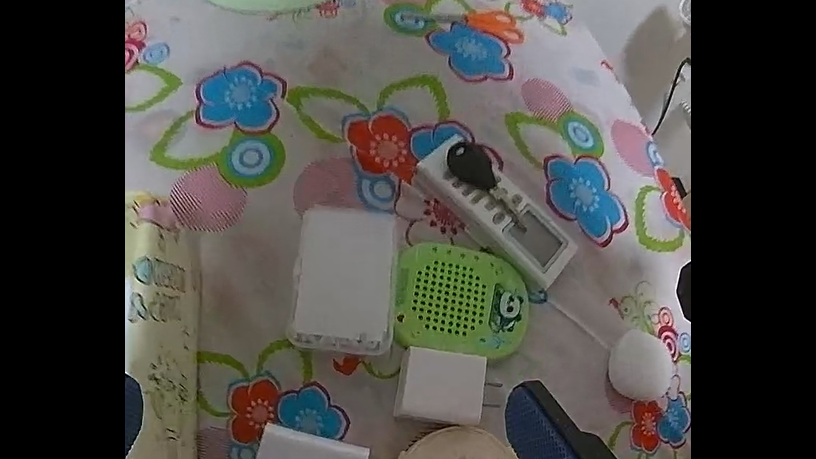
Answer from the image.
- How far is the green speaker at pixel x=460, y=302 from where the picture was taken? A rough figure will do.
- 281 mm
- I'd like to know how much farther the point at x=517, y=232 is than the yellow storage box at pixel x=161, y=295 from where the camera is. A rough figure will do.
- 127 mm
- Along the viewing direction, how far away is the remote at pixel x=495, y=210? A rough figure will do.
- 303 mm
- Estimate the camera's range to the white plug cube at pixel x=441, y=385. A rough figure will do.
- 237 mm
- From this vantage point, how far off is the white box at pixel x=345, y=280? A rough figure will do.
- 248 mm
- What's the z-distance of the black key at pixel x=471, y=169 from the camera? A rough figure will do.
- 305 mm
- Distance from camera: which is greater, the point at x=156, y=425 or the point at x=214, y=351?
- The point at x=214, y=351
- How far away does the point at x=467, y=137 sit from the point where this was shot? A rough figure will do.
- 353 mm
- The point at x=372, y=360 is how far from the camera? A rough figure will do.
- 259 mm
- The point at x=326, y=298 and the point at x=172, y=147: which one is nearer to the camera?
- The point at x=326, y=298
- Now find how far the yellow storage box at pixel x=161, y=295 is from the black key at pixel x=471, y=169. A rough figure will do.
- 211 mm
